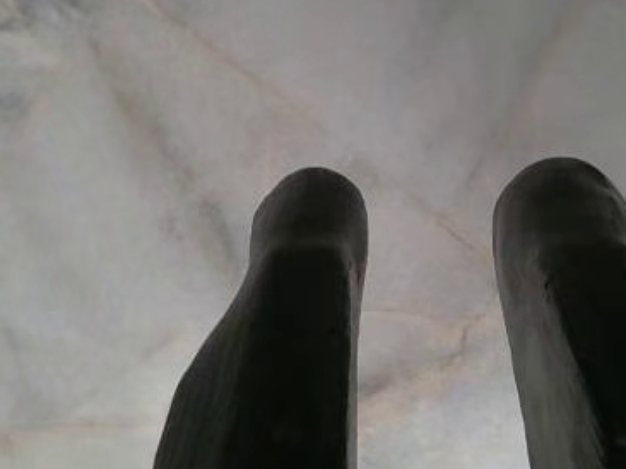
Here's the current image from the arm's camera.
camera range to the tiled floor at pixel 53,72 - 60 cm
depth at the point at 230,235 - 59 cm
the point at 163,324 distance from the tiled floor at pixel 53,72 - 23 cm
